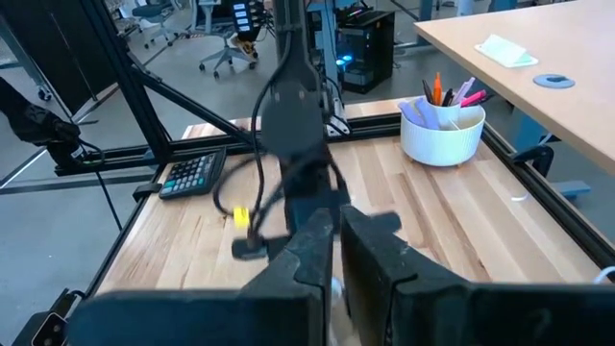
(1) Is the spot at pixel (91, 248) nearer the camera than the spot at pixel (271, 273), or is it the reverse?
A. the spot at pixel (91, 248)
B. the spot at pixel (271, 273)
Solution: B
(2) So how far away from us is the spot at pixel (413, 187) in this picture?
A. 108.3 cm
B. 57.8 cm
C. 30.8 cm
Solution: B
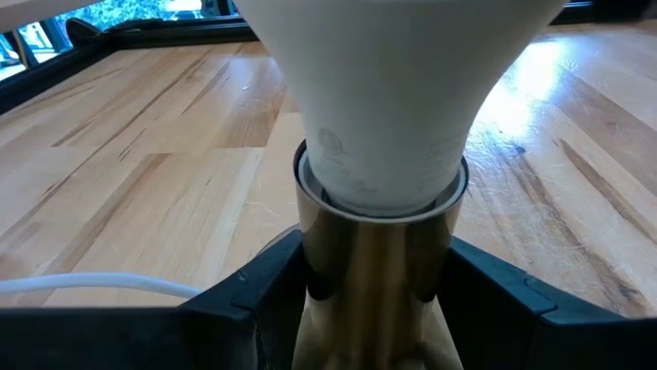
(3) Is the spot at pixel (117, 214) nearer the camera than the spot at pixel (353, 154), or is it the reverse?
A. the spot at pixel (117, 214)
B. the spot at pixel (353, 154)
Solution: B
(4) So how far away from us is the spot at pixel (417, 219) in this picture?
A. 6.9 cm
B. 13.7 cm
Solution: A
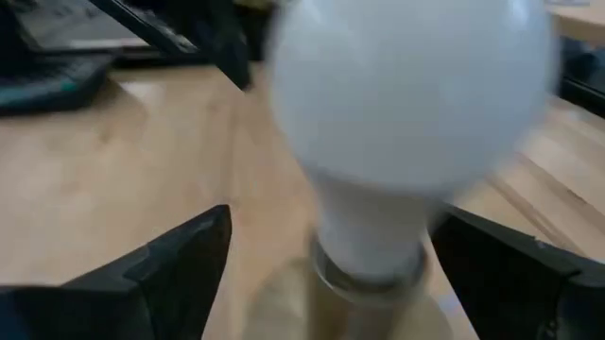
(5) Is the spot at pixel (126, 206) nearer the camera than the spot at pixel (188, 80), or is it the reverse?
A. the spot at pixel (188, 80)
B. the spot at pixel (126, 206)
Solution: B
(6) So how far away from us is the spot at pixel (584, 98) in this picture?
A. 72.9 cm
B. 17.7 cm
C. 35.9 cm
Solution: C
